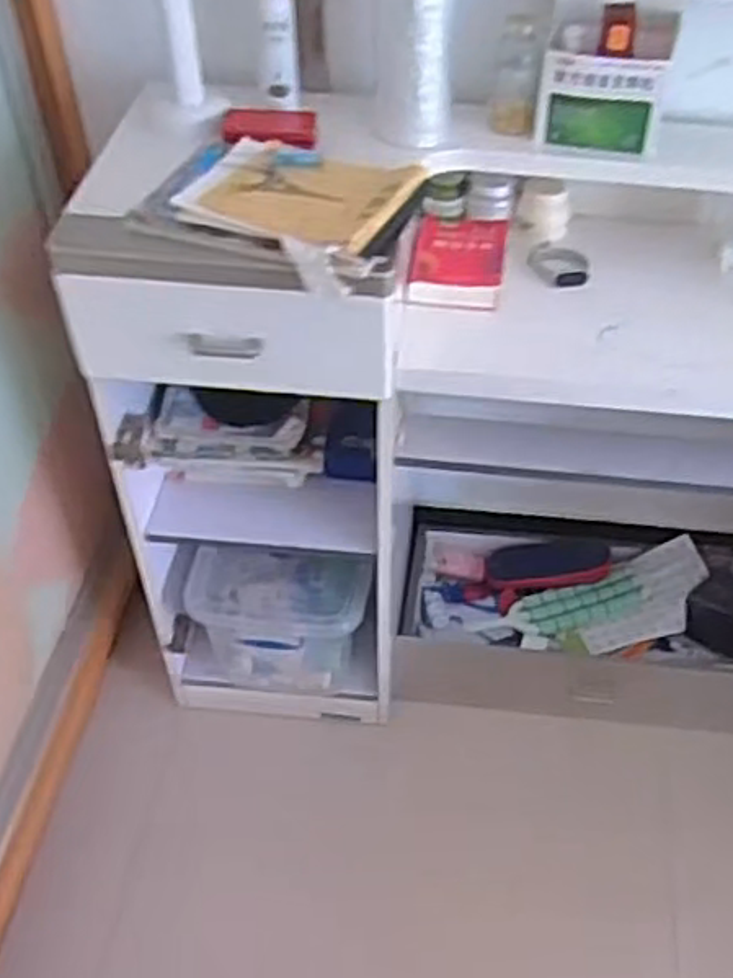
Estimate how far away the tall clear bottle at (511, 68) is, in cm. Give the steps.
Edges: (525, 16), (506, 136)
Real span ≈ 14.3 cm
Span in the image = √((525 − 506)² + (136 − 16)²) = 121 px
Focal length ≈ 990 px
Distance = focal length × real span ÷ span in the image = 990 × 14.3 ÷ 121 = 117.0 cm
